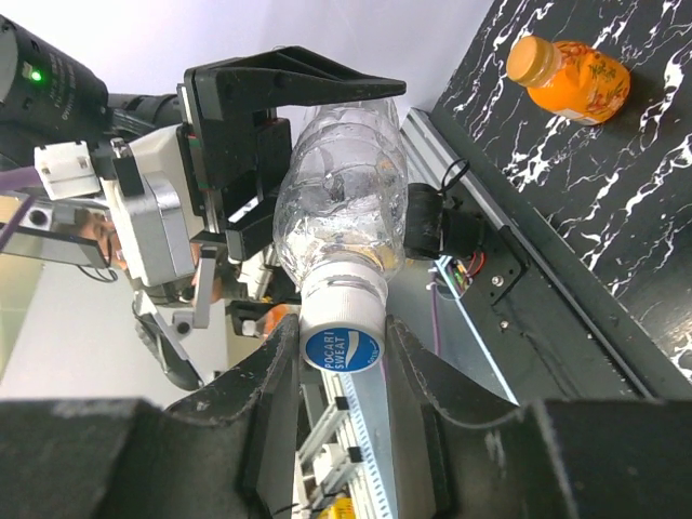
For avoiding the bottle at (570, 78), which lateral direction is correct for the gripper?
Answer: left
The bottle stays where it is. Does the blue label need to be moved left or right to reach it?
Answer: right
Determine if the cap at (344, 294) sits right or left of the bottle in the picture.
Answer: left
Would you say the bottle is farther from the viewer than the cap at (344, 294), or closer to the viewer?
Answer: farther
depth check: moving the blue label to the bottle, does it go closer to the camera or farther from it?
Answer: farther
